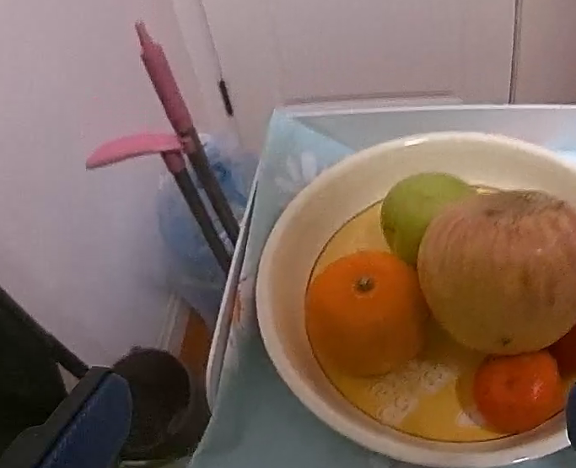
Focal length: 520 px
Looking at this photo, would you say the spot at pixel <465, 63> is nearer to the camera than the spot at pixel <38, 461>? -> No.
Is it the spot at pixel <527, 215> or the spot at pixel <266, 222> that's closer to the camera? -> Closer: the spot at pixel <527, 215>
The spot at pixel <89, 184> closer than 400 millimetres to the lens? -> No.
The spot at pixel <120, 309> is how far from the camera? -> 960 millimetres, roughly.
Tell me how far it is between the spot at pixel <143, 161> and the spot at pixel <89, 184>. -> About 193 millimetres.
